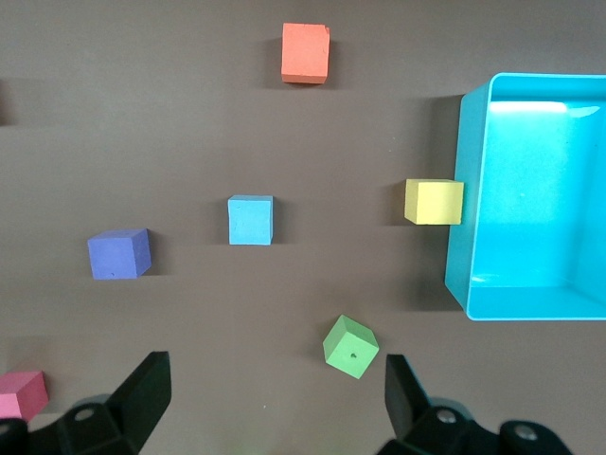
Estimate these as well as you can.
Which way, rightward or leftward in the camera's view, must the yellow cube at (434, 201) be slid to knock into the orange block at (306, 42)? -> leftward
If you guide a person facing the camera toward the yellow cube at (434, 201) by clock directions, with 12 straight ahead, is it closer to 9 o'clock or 3 o'clock? -> 9 o'clock
If the image is turned a quarter turn counterclockwise, does the free block at (120, 256) end up lower or higher than the green cube at (350, 343)? -> lower
A vertical partition drawn in the image halfway between the free block at (120, 256) and the green cube at (350, 343) splits the picture in two. Which part holds the free block at (120, 256): right or left? -> left
